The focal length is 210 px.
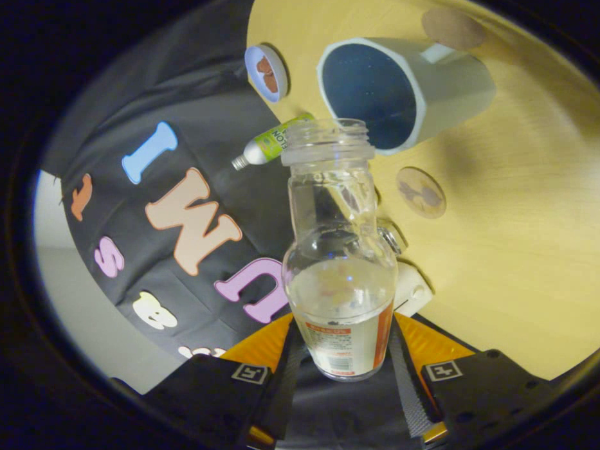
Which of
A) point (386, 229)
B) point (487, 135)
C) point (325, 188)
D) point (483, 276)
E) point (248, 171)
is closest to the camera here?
point (325, 188)

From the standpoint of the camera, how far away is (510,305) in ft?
0.528

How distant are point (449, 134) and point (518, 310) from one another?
0.968ft

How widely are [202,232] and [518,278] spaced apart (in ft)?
2.796

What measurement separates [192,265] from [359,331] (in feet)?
2.657

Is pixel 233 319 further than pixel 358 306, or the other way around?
pixel 233 319

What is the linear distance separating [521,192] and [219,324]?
1.048m

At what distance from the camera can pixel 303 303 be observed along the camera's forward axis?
3.67 inches

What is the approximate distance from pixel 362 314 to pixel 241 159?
36.9 centimetres

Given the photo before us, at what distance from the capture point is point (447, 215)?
21.1cm

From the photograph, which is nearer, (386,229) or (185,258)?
(386,229)

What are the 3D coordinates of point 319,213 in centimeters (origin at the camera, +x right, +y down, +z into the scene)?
(0.8, -0.6, 8.7)

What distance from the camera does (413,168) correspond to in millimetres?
218

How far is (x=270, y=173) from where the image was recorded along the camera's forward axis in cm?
70.8

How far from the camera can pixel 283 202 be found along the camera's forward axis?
0.730 metres

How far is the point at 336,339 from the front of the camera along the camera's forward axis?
93 millimetres

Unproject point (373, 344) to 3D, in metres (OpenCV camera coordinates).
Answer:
(0.038, 0.079, 0.097)

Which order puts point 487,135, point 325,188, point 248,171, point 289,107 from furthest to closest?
1. point 248,171
2. point 289,107
3. point 487,135
4. point 325,188

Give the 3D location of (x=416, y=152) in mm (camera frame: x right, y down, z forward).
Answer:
(126, -97, 198)

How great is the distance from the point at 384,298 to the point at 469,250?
21.1cm

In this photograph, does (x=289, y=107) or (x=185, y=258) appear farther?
(x=185, y=258)

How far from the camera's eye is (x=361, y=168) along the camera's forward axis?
8.3 cm

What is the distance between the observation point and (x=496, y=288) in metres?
0.182
